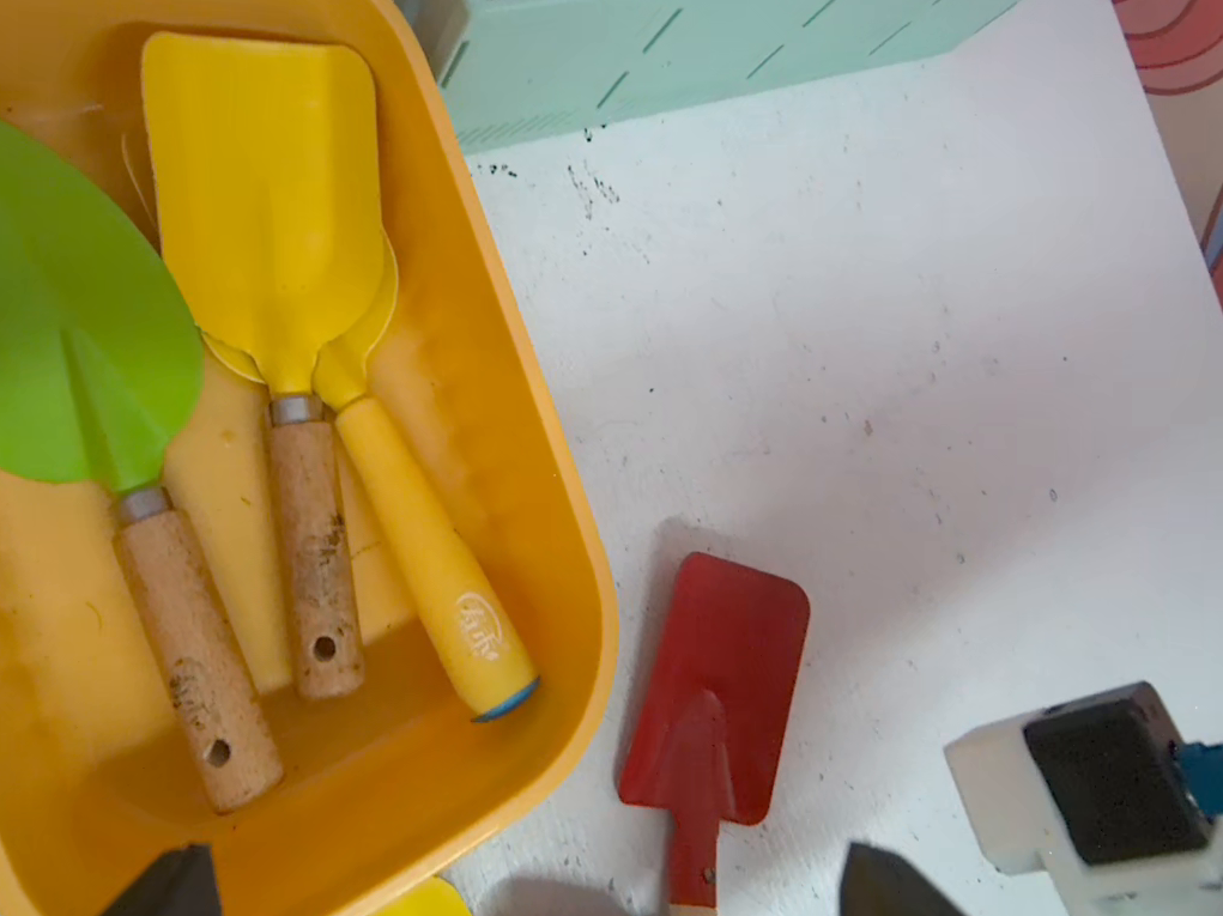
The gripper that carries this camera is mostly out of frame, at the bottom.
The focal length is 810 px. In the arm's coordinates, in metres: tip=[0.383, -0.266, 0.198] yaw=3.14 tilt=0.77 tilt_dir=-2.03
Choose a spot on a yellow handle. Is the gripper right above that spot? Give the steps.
Yellow handle: at (459, 607)
Spot straight below the gripper: (305, 728)
Gap right in the picture ≈ 0.039 m
Gap up in the picture ≈ 0.034 m
Picture right, in the arm's axes = (cos(yaw), sin(yaw)) = (cos(3.14), sin(3.14)) = (-1.000, 0.002)
Picture up, in the arm's axes = (-sin(yaw), cos(yaw)) = (-0.002, -1.000)
Move = gap right · picture right + gap up · picture up = 0.039 · (-1.000, 0.002) + 0.034 · (-0.002, -1.000) = (-0.039, -0.034) m
New position = tip + move = (0.383, -0.266) + (-0.039, -0.034) = (0.344, -0.300) m
Length of the move = √((-0.039)² + (-0.034)²) = 0.052 m
Lined up (within 0.02 m)? 0.052 ≥ 0.02, so no
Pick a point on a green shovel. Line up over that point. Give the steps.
Green shovel: at (59, 338)
Spot straight below the gripper: (305, 728)
Gap right in the picture ≈ -0.076 m
Gap up in the picture ≈ 0.105 m
Picture right, in the arm's axes = (cos(yaw), sin(yaw)) = (cos(3.14), sin(3.14)) = (-1.000, 0.002)
Picture up, in the arm's axes = (-sin(yaw), cos(yaw)) = (-0.002, -1.000)
Move = gap right · picture right + gap up · picture up = -0.076 · (-1.000, 0.002) + 0.105 · (-0.002, -1.000) = (0.076, -0.105) m
New position = tip + move = (0.383, -0.266) + (0.076, -0.105) = (0.459, -0.371) m
Length of the move = √(0.076² + (-0.105)²) = 0.130 m
Lined up before moving (within 0.02 m)? 0.130 ≥ 0.02, so no
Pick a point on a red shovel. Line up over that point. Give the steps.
Red shovel: at (706, 746)
Spot straight below the gripper: (305, 728)
Gap right in the picture ≈ 0.150 m
Gap up in the picture ≈ -0.014 m
Picture right, in the arm's axes = (cos(yaw), sin(yaw)) = (cos(3.14), sin(3.14)) = (-1.000, 0.002)
Picture up, in the arm's axes = (-sin(yaw), cos(yaw)) = (-0.002, -1.000)
Move = gap right · picture right + gap up · picture up = 0.150 · (-1.000, 0.002) + (-0.014) · (-0.002, -1.000) = (-0.150, 0.014) m
New position = tip + move = (0.383, -0.266) + (-0.150, 0.014) = (0.233, -0.252) m
Length of the move = √((-0.150)² + 0.014²) = 0.151 m
Lined up before moving (within 0.02 m)? 0.151 ≥ 0.02, so no
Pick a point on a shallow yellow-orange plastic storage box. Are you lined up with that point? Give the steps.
Shallow yellow-orange plastic storage box: at (11, 13)
Spot straight below the gripper: (305, 728)
Gap right in the picture ≈ -0.091 m
Gap up in the picture ≈ 0.179 m
Picture right, in the arm's axes = (cos(yaw), sin(yaw)) = (cos(3.14), sin(3.14)) = (-1.000, 0.002)
Picture up, in the arm's axes = (-sin(yaw), cos(yaw)) = (-0.002, -1.000)
Move = gap right · picture right + gap up · picture up = -0.091 · (-1.000, 0.002) + 0.179 · (-0.002, -1.000) = (0.091, -0.179) m
New position = tip + move = (0.383, -0.266) + (0.091, -0.179) = (0.474, -0.445) m
Length of the move = √(0.091² + (-0.179)²) = 0.201 m
Lined up (within 0.02 m)? 0.201 ≥ 0.02, so no
